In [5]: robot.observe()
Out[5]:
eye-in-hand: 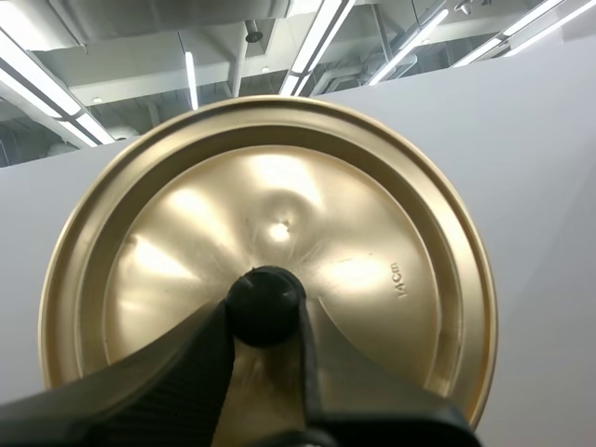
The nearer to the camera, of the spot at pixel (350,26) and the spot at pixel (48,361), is the spot at pixel (48,361).
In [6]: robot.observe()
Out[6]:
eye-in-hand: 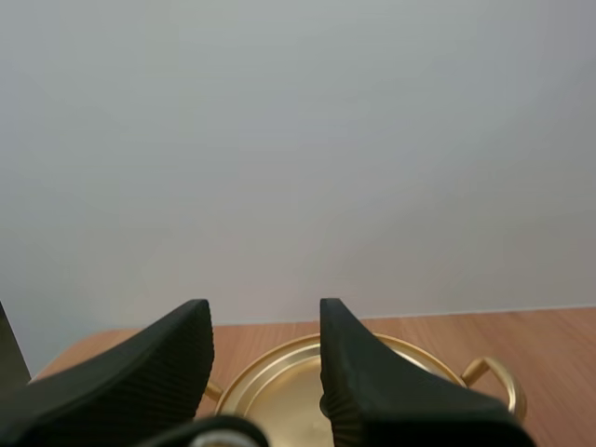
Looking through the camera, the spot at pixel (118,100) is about 0.4 m away.
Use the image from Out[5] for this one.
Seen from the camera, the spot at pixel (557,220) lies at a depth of 0.5 m.
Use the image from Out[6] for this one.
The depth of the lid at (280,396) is 0.3 m.
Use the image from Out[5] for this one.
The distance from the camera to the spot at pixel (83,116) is 2.5 m.
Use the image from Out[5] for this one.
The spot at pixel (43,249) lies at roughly 0.4 m from the camera.
